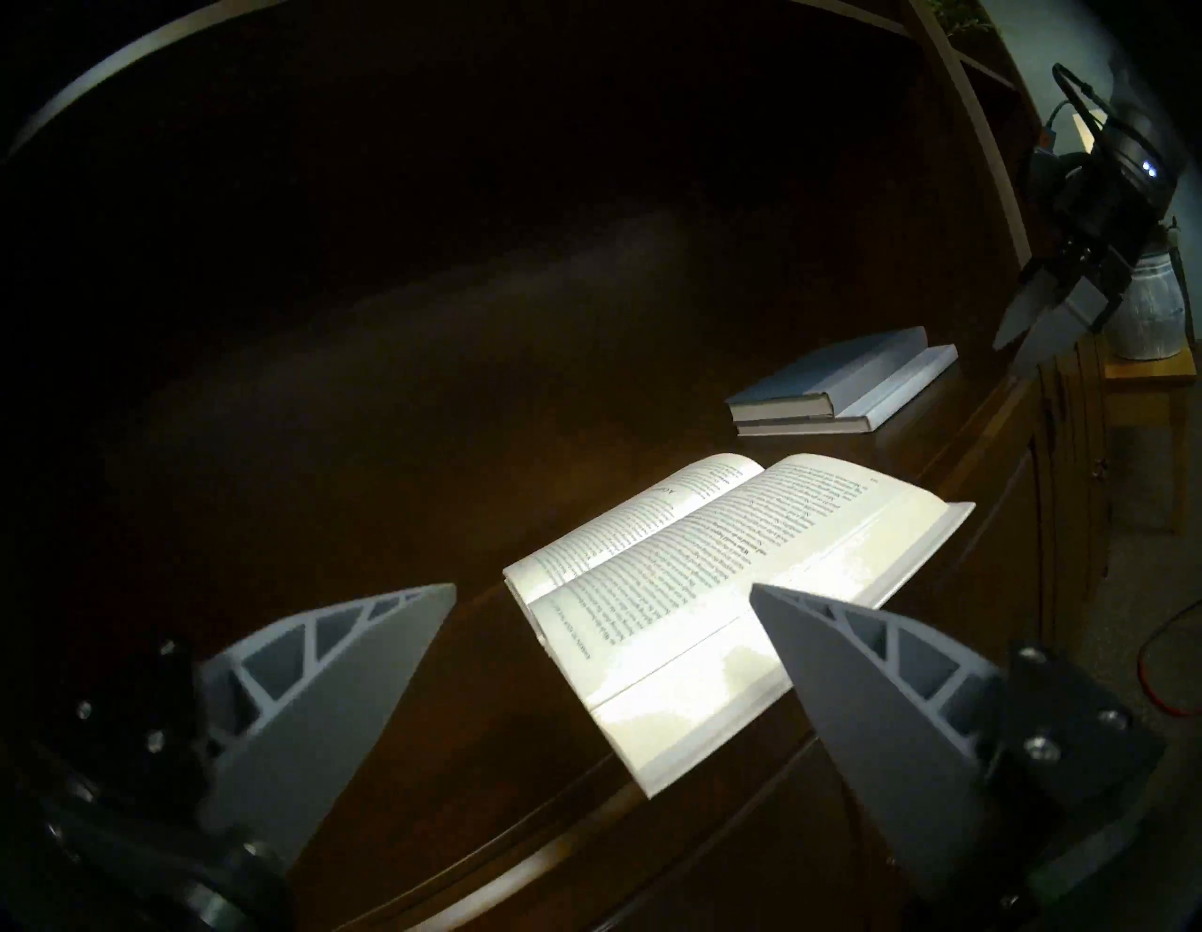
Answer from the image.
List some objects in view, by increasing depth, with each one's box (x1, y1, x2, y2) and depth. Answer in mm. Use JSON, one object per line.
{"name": "open book", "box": [505, 454, 973, 797], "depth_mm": 236}
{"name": "closed white book", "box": [737, 344, 957, 436], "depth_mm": 441}
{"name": "closed blue book", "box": [727, 326, 927, 422], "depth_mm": 492}

